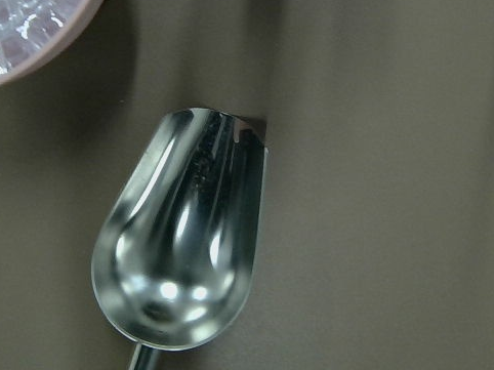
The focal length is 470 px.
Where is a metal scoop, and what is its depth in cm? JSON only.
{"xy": [179, 234], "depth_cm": 29.7}
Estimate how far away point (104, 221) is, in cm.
32.7
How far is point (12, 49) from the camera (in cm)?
25.2
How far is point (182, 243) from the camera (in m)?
0.30
